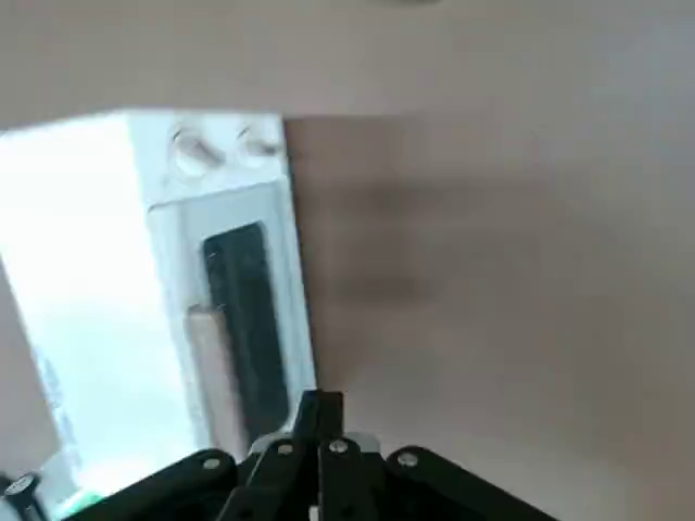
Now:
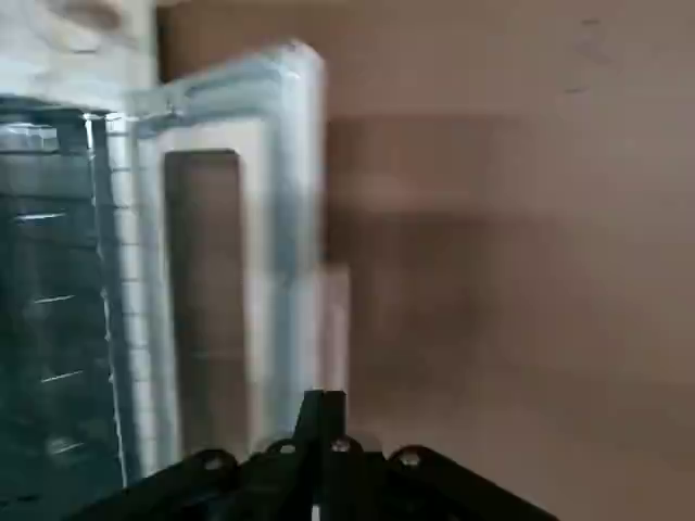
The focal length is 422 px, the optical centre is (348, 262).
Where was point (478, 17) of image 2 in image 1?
[502, 125]
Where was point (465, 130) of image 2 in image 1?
[500, 186]
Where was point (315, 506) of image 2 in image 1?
on the gripper
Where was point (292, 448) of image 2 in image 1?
on the gripper
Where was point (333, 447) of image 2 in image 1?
on the gripper
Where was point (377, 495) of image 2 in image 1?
on the gripper
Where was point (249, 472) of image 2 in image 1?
on the gripper
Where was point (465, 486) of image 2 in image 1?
on the gripper
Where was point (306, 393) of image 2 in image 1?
on the gripper
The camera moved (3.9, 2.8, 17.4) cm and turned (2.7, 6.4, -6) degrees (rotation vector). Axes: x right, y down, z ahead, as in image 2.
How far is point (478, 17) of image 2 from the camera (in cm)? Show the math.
In image 1: (502, 125)
Lens distortion: small
Corrected for the turn = (502, 125) rotated by (-2.7, -6.4, 6) degrees = (461, 165)
Shift in y = 165 - 17 = 148 px
Pixels from centre = 165 - 262 = -97 px
Depth = (focal length * move down - pixels from centre * move ahead) / shift = (422 * 2.8 - (-97) * 17.4) / 148 = (1181.6 - (-1687.8)) / 148 = 2869.4 / 148 = 19.4 cm
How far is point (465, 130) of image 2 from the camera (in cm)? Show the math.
In image 1: (500, 186)
Lens distortion: small
Corrected for the turn = (500, 186) rotated by (-2.7, -6.4, 6) degrees = (454, 222)
Shift in y = 222 - 130 = 92 px
Pixels from centre = 222 - 262 = -40 px
Depth = (focal length * move down - pixels from centre * move ahead) / shift = (422 * 2.8 - (-40) * 17.4) / 92 = (1181.6 - (-696)) / 92 = 1877.6 / 92 = 20.4 cm
